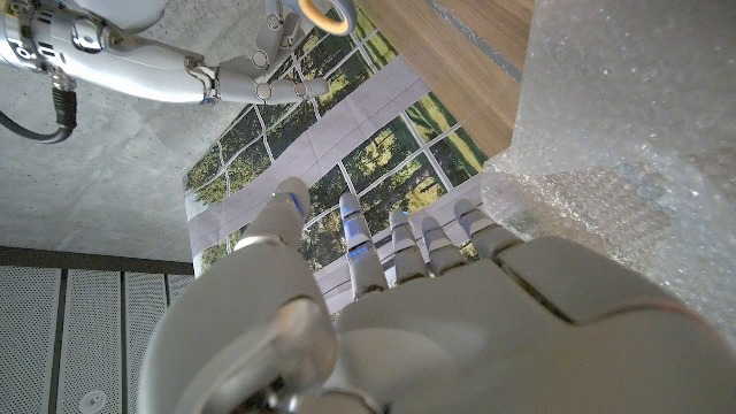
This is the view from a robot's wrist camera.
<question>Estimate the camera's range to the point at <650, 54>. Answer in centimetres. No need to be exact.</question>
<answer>13 centimetres.</answer>
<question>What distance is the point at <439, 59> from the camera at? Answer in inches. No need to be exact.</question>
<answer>17 inches.</answer>
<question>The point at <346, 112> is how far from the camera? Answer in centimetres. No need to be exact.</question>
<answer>72 centimetres.</answer>
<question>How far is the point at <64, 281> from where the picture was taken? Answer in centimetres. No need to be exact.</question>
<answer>109 centimetres.</answer>
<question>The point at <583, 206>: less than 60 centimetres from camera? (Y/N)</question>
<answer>Y.</answer>
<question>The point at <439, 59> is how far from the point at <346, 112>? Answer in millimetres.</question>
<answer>327 millimetres.</answer>
